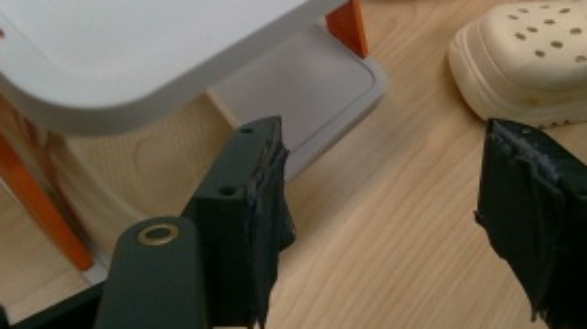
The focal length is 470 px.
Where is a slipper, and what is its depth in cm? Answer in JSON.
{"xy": [545, 56], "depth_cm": 34.2}
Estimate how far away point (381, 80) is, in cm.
35.4
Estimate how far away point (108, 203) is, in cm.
20.0
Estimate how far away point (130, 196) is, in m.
0.222
